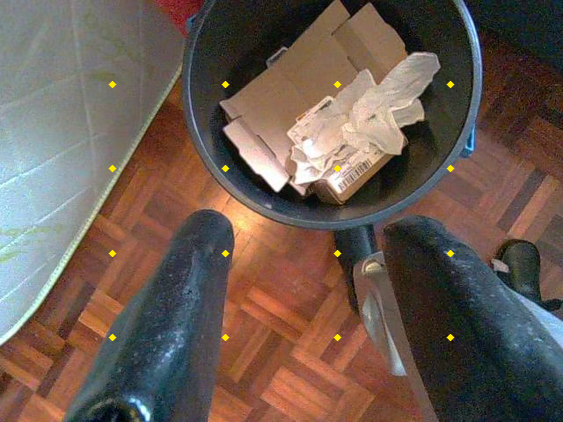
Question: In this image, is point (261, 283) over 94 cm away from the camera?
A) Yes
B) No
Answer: B

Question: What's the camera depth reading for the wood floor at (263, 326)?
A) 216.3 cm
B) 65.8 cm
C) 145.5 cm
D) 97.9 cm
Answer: B

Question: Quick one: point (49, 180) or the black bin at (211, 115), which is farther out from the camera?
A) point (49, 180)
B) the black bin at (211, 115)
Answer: A

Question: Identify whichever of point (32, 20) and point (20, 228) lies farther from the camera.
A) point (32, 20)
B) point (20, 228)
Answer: B

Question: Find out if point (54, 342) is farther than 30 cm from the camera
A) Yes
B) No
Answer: A

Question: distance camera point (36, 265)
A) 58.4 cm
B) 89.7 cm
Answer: A

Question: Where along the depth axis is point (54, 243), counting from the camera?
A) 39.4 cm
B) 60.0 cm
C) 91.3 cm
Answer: B

